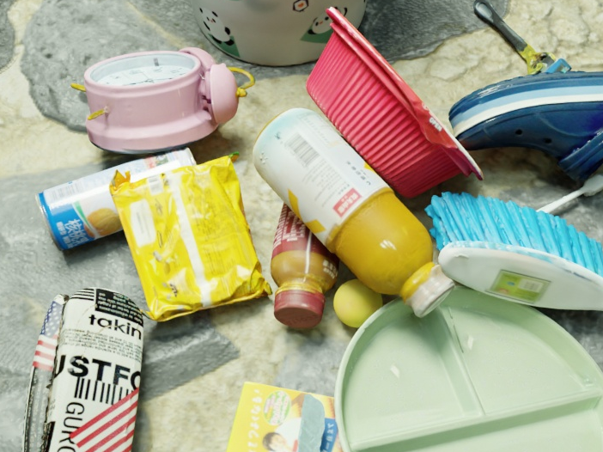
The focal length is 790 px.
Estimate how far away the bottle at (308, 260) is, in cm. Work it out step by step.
Opposite edges: (288, 206), (286, 327)
True size ~ 10.3 cm
Size in the image = sqrt((288 - 286)**2 + (327 - 206)**2) = 121 px
Depth = focal length * true size / size in the image = 790 * 10.3 / 121 = 67.2 cm
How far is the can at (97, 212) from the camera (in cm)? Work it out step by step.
Opposite edges: (42, 214), (195, 163)
True size ~ 14.0 cm
Size in the image = sqrt((195 - 42)**2 + (214 - 163)**2) = 161 px
Depth = focal length * true size / size in the image = 790 * 14.0 / 161 = 68.7 cm
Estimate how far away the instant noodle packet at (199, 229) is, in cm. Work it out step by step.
Opposite edges: (175, 169), (211, 308)
True size ~ 11.9 cm
Size in the image = sqrt((211 - 175)**2 + (308 - 169)**2) = 144 px
Depth = focal length * true size / size in the image = 790 * 11.9 / 144 = 65.3 cm
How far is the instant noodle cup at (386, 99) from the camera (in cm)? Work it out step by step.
Opposite edges: (329, 8), (480, 179)
True size ~ 19.5 cm
Size in the image = sqrt((480 - 329)**2 + (179 - 8)**2) = 228 px
Depth = focal length * true size / size in the image = 790 * 19.5 / 228 = 67.6 cm
